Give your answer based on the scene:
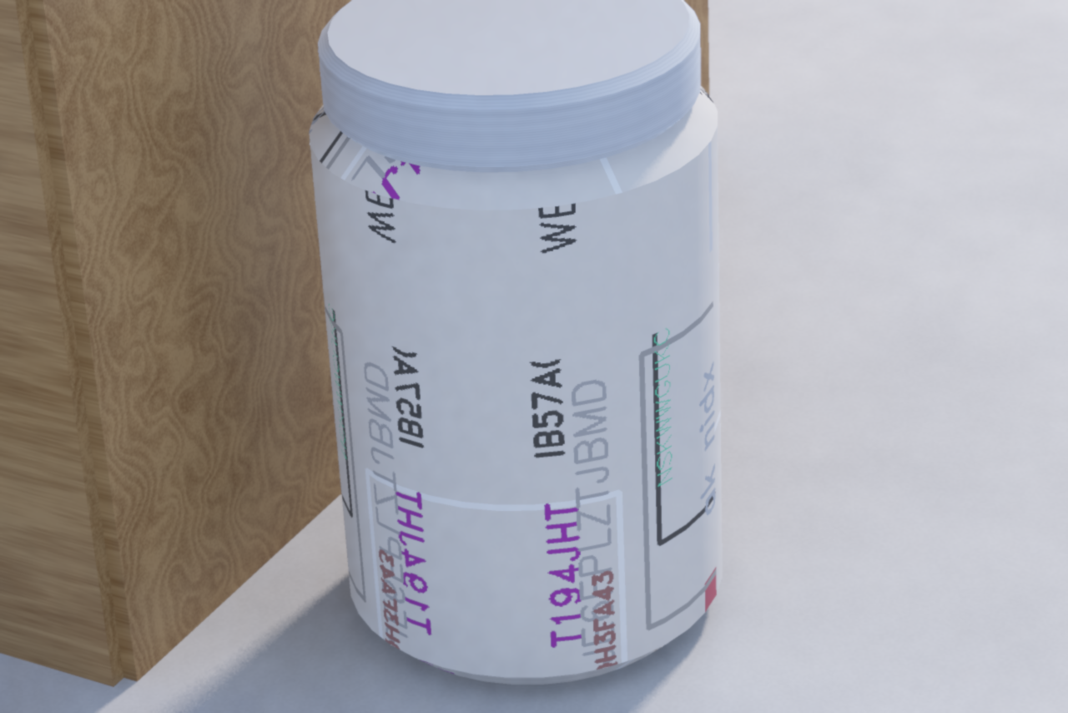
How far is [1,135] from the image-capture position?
0.487 meters

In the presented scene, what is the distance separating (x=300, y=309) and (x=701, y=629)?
0.109 m

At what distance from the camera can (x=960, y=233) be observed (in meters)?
0.704

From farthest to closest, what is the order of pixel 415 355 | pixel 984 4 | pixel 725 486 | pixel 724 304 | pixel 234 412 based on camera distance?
pixel 984 4 > pixel 724 304 > pixel 725 486 > pixel 234 412 > pixel 415 355

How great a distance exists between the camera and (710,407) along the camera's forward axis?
20.73 inches

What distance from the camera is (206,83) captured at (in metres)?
0.523

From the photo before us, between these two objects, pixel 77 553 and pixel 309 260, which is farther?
pixel 309 260

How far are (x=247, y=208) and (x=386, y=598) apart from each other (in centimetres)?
8.4

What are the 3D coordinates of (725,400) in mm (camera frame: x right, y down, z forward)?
(45, 10, 632)

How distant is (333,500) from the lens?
0.600 m

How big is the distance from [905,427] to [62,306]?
211mm

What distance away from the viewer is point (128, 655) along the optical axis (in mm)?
540

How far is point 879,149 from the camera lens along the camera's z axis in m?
0.752

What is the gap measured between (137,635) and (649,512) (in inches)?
4.22

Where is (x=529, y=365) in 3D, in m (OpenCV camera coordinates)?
(-0.001, 0.002, 0.494)

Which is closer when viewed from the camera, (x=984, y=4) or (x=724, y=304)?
(x=724, y=304)

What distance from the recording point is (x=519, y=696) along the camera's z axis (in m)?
0.532

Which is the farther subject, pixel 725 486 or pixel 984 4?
pixel 984 4

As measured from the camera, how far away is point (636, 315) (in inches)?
19.54

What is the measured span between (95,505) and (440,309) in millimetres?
84

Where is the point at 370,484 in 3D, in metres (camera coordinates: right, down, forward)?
(-0.032, 0.025, 0.524)

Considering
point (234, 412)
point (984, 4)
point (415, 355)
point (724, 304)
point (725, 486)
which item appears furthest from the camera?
point (984, 4)

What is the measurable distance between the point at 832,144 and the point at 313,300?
0.753 ft
